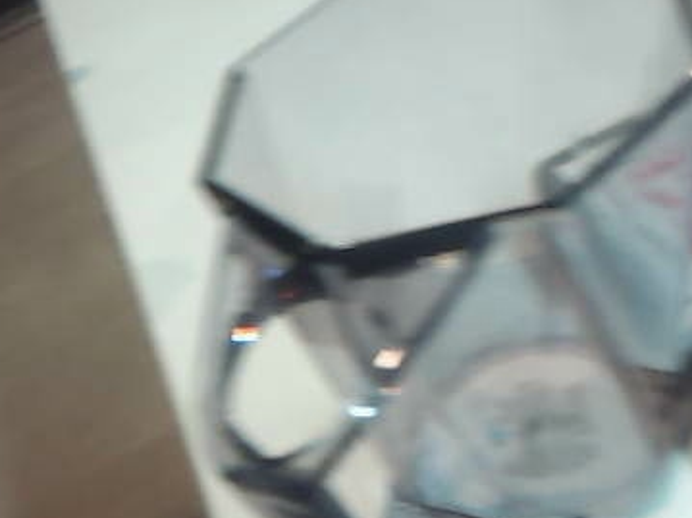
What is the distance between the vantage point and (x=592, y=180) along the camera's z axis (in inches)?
4.35

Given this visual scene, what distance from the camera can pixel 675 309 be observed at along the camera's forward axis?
0.15m

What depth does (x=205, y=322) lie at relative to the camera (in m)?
0.27

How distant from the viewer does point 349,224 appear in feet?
0.62

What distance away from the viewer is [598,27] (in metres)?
0.16

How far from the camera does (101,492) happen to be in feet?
4.12

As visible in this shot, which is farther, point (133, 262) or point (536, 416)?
point (133, 262)

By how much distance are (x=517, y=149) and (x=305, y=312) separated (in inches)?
3.30

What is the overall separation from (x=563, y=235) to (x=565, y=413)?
0.144ft

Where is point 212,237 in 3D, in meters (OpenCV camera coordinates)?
(-0.045, -0.007, 0.302)

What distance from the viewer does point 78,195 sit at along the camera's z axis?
1828 mm

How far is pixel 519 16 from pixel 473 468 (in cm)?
8.5

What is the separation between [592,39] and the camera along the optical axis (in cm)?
15.9

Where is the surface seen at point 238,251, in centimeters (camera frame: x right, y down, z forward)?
(-1.5, -0.1, 12.5)

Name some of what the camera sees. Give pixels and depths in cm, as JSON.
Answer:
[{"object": "cup", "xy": [465, 268], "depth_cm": 11.0}]

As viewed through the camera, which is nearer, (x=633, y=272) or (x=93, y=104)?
(x=633, y=272)

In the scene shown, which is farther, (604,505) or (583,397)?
(604,505)

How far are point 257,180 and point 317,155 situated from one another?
0.076ft
